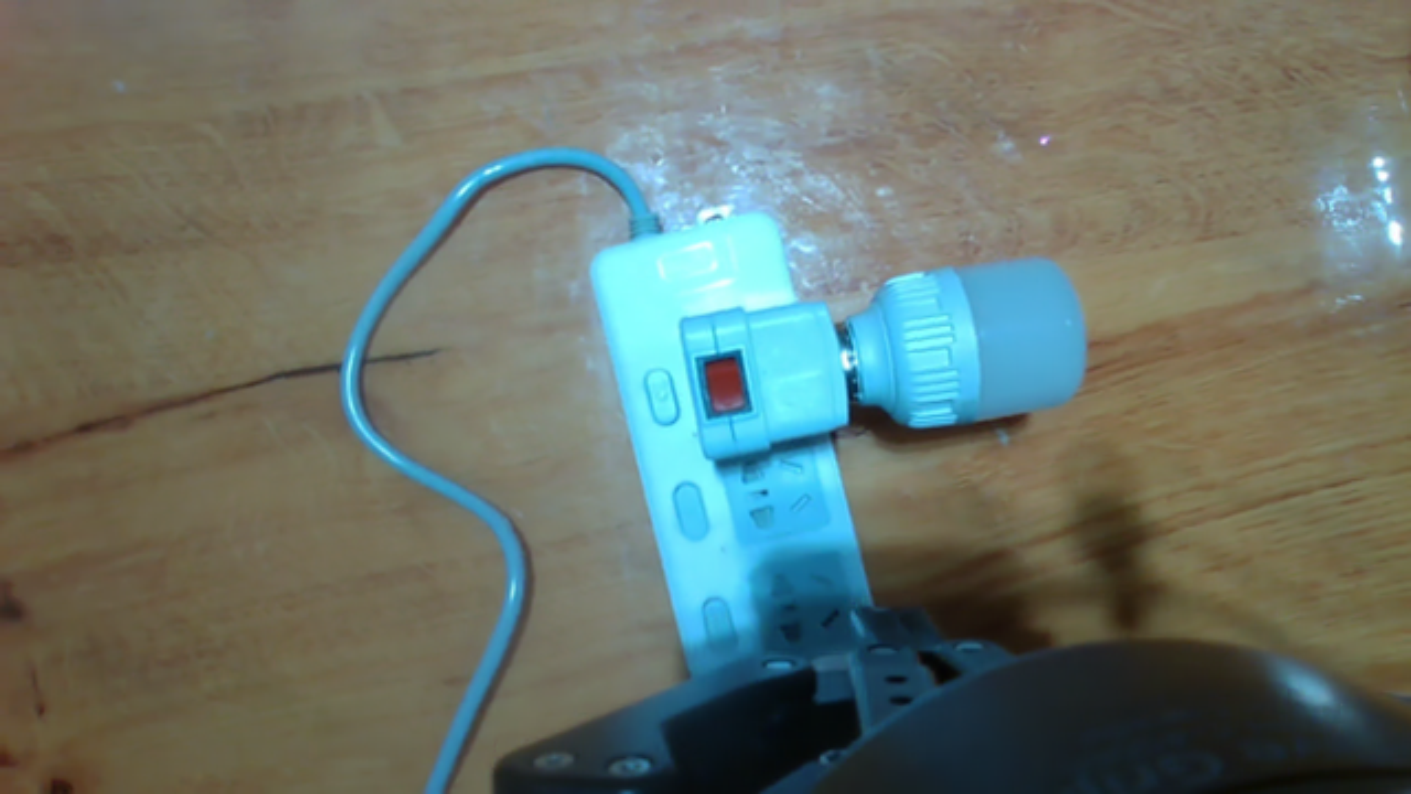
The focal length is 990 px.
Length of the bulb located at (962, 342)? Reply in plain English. 7 centimeters end to end.
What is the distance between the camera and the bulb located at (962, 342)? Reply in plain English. Depth: 29 centimeters.
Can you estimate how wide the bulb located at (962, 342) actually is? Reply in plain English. Around 5 centimeters across.
